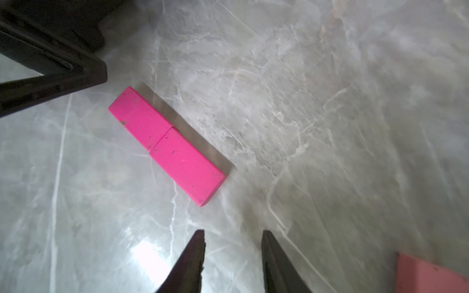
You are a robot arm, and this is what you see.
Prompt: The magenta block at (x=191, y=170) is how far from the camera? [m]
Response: About 0.129 metres from the camera.

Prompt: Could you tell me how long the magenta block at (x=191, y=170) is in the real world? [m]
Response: About 0.061 metres, I think.

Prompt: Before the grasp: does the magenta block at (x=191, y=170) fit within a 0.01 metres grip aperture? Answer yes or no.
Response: No.

